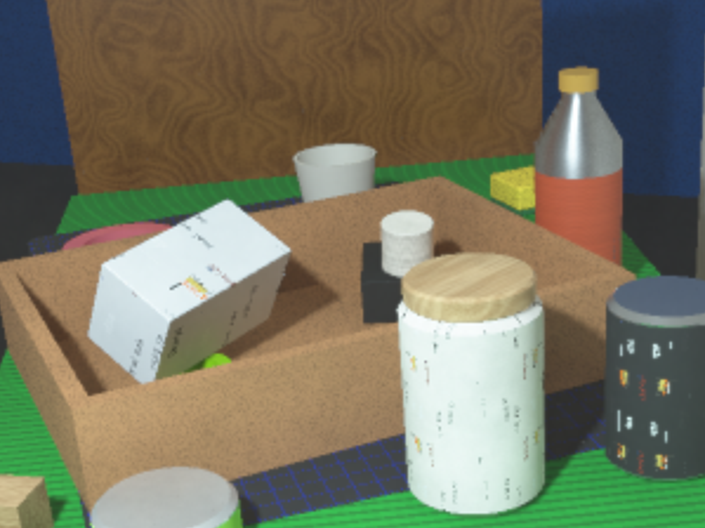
**distance camera the block seen at (10, 515)
A) 28.9 inches B) 47.8 inches**
A

**How far away from the viewer does the spot at (130, 515) sit?
A) 28.0 inches B) 58.5 inches C) 40.5 inches D) 84.5 inches**
A

**depth from camera for the can seen at (166, 526)
A) 6.1 inches B) 27.4 inches C) 12.9 inches**
B

